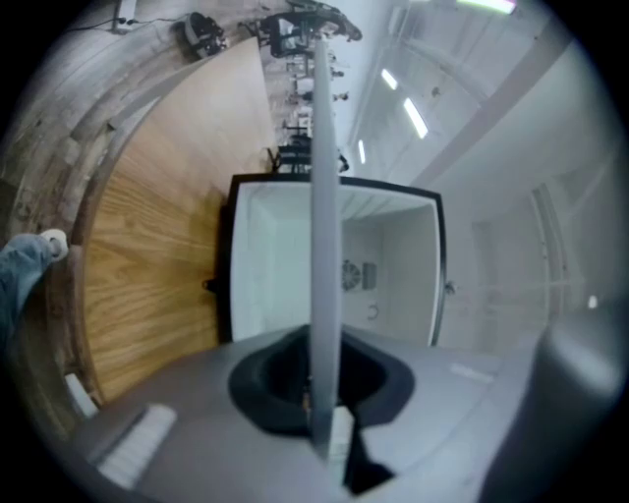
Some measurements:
Prompt: What's the depth to the shelf located at <324, 196>? Reply in plain English.
Response: The depth of the shelf located at <324, 196> is 6.4 centimeters.

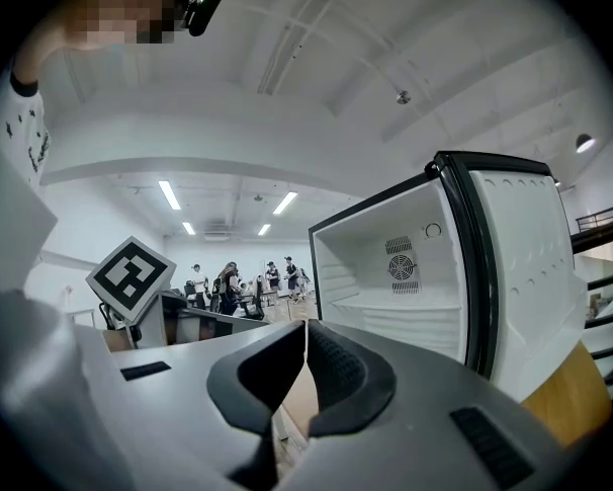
Prompt: What's the depth to the point at <371, 146>? Reply in plain English.
Response: The depth of the point at <371, 146> is 243.6 centimeters.

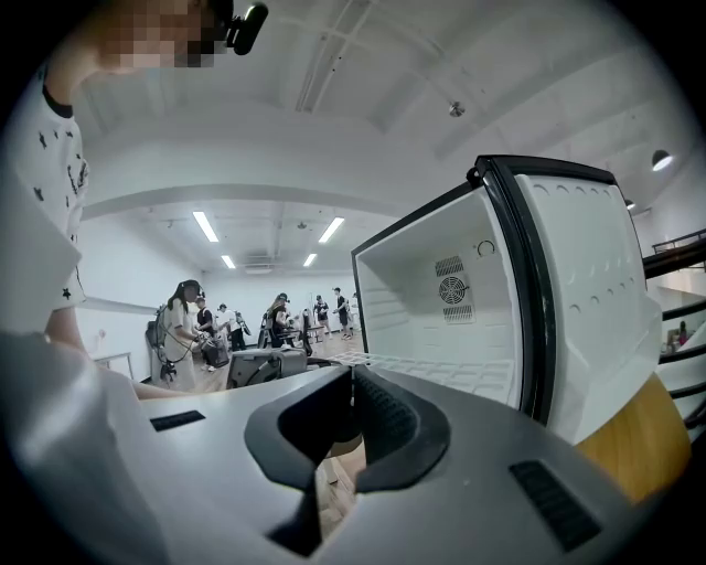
Prompt: What's the depth to the point at <462, 208>? Reply in plain English.
Response: The depth of the point at <462, 208> is 26.0 centimeters.

